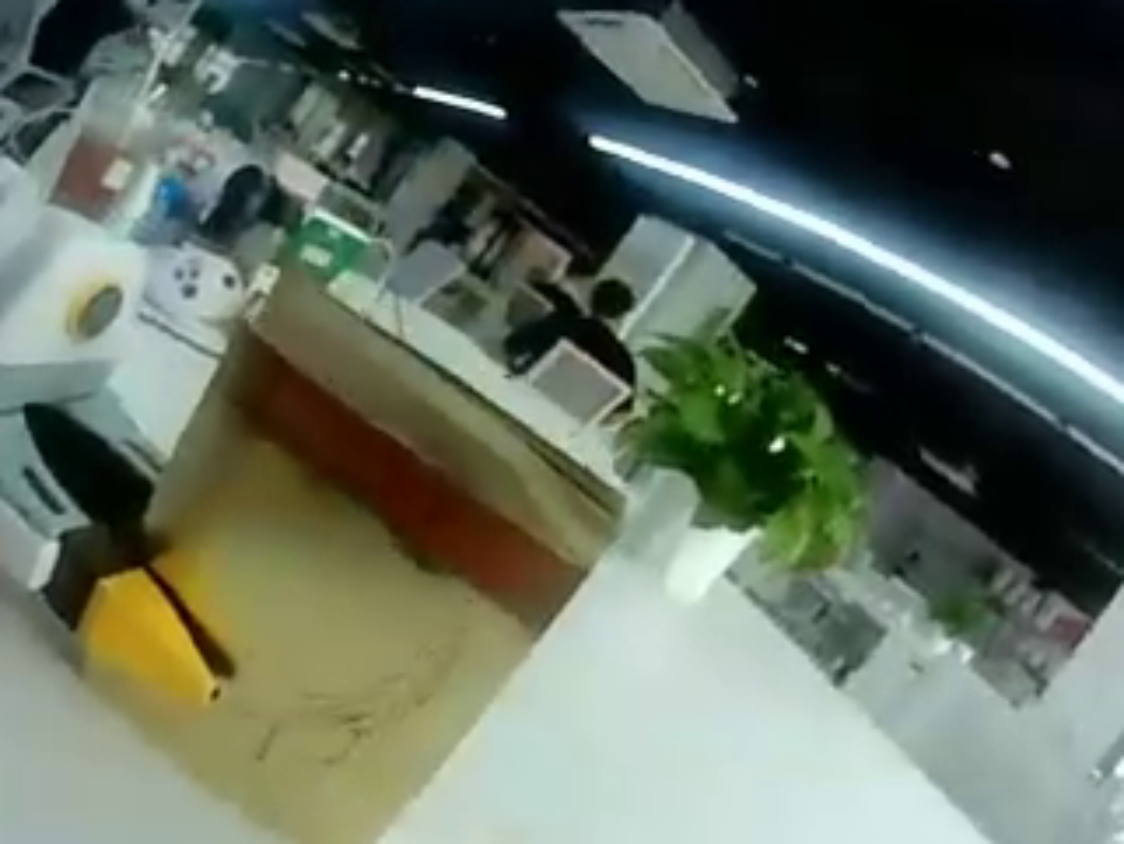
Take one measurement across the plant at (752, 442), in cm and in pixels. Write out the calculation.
Real span ≈ 21.6 cm
Endpoints: (706, 524), (793, 372)
Span in pixels = √((793 - 706)² + (524 - 372)²) = 175 px
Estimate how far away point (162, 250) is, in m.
0.631
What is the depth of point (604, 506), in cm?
20.1
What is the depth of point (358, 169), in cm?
541.5
